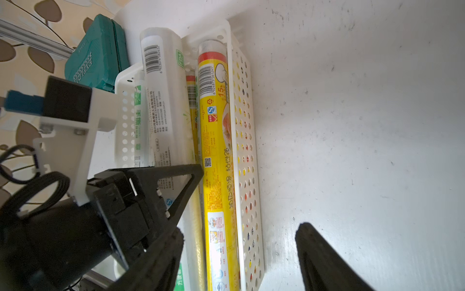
Is the white plastic wrap roll @ (163, 101) within a radius of 4.2 inches around the gripper fingertips? (Y/N)
N.
Would you say the yellow roll @ (216, 151) is left or right of the gripper?
left
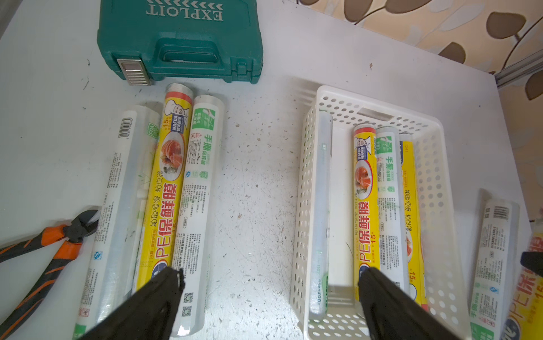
Is the teal case @ (180, 38) within a radius of 6 inches around the gripper fingertips? (Y/N)
N.
Would you say the three-roll group @ (173, 188) is left or right of the gripper?
left
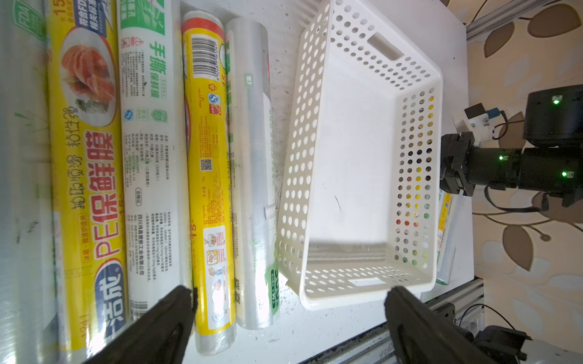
Is the barcode @ (206, 166) within a radius of 3.6 inches around the gripper fingertips? (Y/N)
N.
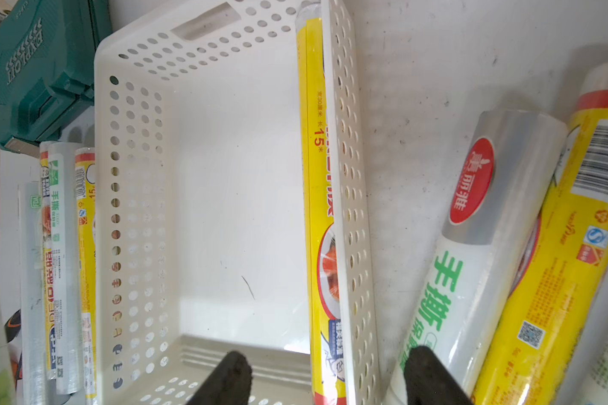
Is the white perforated basket @ (215, 20) within a radius of 30 inches around the gripper fingertips? (Y/N)
Y.
